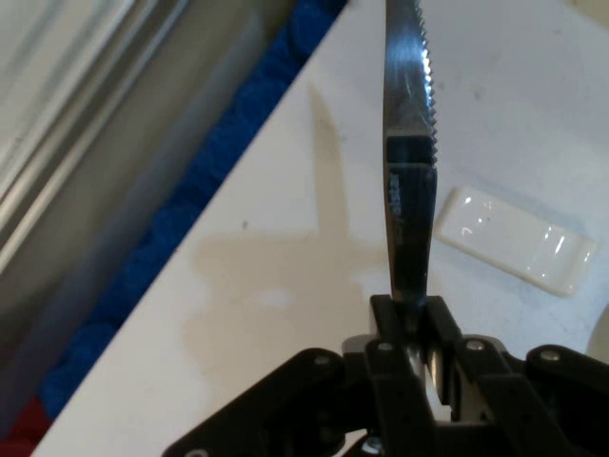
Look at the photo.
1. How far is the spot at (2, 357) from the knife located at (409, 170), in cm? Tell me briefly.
Just about 62.8 cm.
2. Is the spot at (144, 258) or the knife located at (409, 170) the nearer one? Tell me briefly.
The knife located at (409, 170).
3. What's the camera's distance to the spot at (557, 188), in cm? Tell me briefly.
Somewhere near 31.5 cm.
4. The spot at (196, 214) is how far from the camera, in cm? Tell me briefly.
Somewhere near 61.1 cm.
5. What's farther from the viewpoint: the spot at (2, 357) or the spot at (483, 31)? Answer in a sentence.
The spot at (2, 357) is further.
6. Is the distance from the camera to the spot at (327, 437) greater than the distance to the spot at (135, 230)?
No
